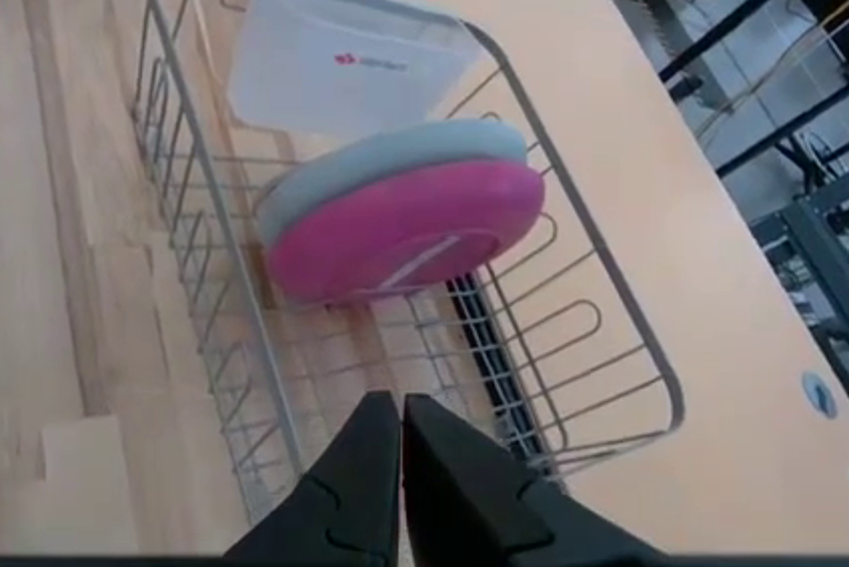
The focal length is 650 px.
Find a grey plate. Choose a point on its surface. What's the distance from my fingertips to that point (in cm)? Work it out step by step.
Where the fingertips would meet: at (408, 422), depth ≈ 10.9 cm
Grey plate: at (385, 159), depth ≈ 37.3 cm
Ahead = object depth - fingertip depth = 37.3 - 10.9 = 26.4 cm
Right of the fingertips ≈ 1.2 cm
Down from the fingertips ≈ -10.6 cm
Distance = √(ahead² + right² + down²) = √(26.4² + 1.2² + (-10.6)²) = 28.5 cm
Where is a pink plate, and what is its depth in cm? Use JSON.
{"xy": [405, 227], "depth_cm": 38.5}
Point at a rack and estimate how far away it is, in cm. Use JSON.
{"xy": [575, 331], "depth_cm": 68.6}
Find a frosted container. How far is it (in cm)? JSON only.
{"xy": [345, 51], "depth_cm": 46.1}
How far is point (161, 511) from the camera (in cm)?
38.3
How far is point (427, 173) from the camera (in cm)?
37.4
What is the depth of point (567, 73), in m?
1.01
